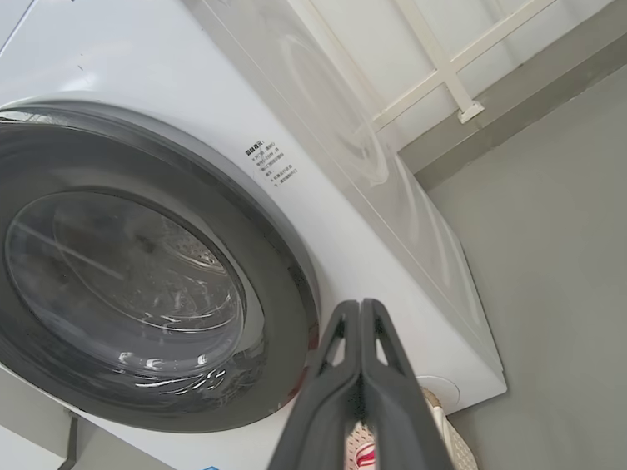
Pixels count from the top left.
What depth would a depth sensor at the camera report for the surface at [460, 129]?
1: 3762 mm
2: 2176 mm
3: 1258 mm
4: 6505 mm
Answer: 3
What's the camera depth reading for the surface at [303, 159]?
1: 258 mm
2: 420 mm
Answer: 2
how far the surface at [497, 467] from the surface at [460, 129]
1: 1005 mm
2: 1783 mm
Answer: 1
